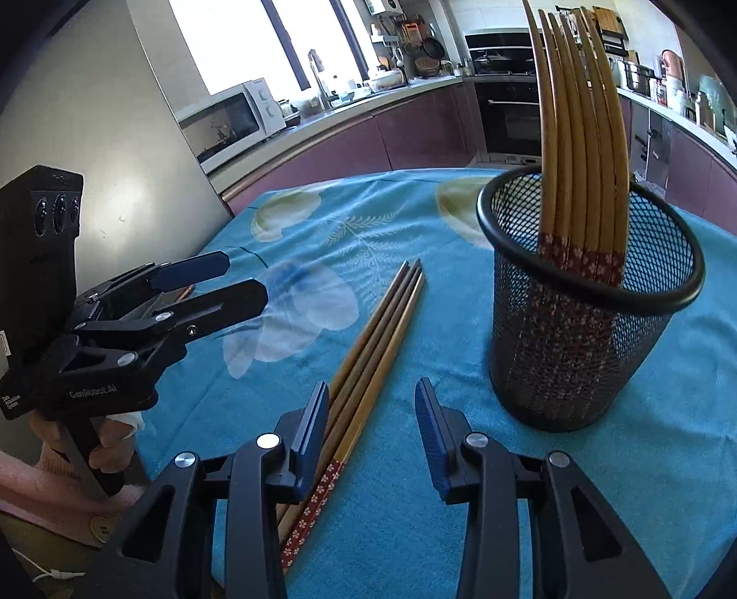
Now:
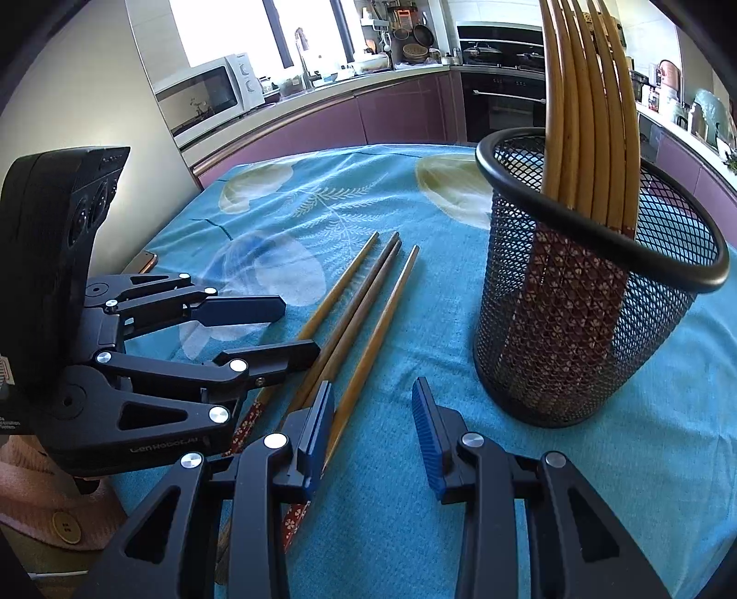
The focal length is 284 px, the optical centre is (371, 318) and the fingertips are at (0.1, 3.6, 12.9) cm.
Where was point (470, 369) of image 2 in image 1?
[486, 382]
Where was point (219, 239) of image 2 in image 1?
[255, 267]
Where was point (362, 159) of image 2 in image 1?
[385, 186]
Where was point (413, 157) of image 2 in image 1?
[432, 183]
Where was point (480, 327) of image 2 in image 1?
[493, 345]
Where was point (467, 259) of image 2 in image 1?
[484, 282]
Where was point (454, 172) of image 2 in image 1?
[471, 195]
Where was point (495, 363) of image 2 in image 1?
[506, 376]
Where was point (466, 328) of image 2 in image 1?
[483, 346]
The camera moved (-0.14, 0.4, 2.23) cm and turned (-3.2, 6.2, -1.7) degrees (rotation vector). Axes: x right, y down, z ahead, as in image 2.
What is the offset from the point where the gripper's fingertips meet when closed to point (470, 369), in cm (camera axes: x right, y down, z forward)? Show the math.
Same point in image 1: (486, 382)
Lens distortion: too large to triangulate
Depth ≈ 12.9 cm
Right of the camera ≈ 4.8 cm
Down from the camera ≈ 2.4 cm
From the fingertips = (right, down, depth) - fingertips = (4.8, 2.4, 12.9) - (0.1, 3.6, 12.9) = (4.7, -1.2, 0.0) cm
Between the fingers? maybe
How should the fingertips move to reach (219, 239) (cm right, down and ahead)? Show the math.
Same point in image 1: (255, 267)
Lens distortion: too large to triangulate
Depth ≈ 26.9 cm
Right of the camera ≈ -16.6 cm
Down from the camera ≈ -8.6 cm
From the fingertips = (right, down, depth) - fingertips = (-16.6, -8.6, 26.9) - (0.1, 3.6, 12.9) = (-16.7, -12.2, 14.0) cm
Between the fingers? no
